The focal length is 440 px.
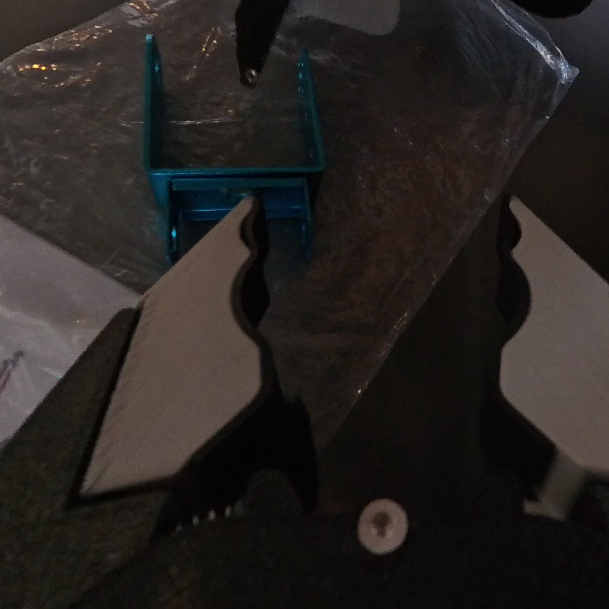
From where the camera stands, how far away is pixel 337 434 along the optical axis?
0.15 meters

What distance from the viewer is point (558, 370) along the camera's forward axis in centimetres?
7.1

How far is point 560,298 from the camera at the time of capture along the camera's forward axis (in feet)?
0.27

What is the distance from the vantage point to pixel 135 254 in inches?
6.31

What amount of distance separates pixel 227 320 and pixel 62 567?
0.04 metres

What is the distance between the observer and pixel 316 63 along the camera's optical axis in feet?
0.62

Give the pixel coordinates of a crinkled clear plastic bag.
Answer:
(404, 155)

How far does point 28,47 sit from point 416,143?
0.507ft

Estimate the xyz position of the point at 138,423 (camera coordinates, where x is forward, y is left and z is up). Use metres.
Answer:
(0.076, 0.023, -0.017)

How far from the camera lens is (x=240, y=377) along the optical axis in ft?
0.26

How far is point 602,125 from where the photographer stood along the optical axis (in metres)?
0.20

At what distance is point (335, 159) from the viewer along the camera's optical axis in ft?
0.58

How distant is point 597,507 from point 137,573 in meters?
0.06

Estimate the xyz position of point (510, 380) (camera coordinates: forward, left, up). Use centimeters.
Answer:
(7.1, -3.5, -1.2)

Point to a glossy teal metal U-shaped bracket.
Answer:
[241, 186]
